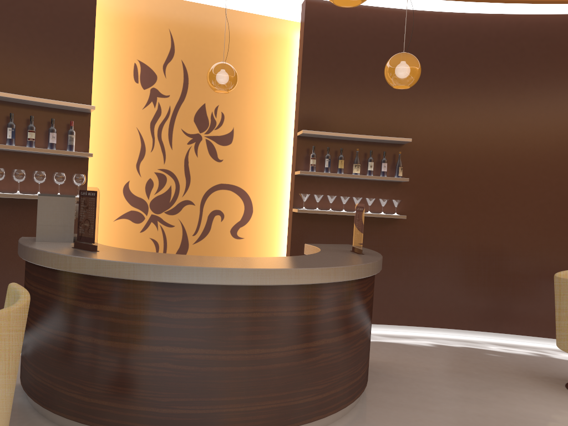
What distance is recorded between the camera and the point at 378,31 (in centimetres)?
570

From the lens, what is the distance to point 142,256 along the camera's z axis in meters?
3.08

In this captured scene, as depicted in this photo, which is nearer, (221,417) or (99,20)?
(221,417)

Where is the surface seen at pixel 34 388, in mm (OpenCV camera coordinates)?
(-1641, 1149, 3230)

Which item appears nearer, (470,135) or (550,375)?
(550,375)

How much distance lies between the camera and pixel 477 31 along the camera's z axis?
18.7 ft

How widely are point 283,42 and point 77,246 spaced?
4.07 metres

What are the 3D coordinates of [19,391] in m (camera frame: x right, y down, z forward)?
(-1.92, 1.30, 3.57)

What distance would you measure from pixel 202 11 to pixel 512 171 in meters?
4.12

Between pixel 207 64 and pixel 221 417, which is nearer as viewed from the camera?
pixel 221 417

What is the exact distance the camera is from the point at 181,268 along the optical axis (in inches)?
110

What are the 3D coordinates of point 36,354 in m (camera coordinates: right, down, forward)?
(-1.61, 0.92, 3.21)

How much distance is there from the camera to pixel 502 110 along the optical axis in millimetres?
5700

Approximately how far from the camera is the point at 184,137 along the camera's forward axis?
19.5ft

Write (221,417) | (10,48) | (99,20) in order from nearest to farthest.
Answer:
1. (221,417)
2. (10,48)
3. (99,20)

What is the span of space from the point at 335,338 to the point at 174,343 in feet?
3.52

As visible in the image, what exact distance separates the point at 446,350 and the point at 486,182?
199 cm

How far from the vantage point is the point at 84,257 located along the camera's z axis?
2.89 meters

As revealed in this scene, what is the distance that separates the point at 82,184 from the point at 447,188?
399 centimetres

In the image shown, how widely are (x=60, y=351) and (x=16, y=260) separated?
194 centimetres

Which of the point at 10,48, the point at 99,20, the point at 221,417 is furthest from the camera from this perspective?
the point at 99,20

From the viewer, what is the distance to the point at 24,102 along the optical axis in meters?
4.49

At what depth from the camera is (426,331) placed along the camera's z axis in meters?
5.93
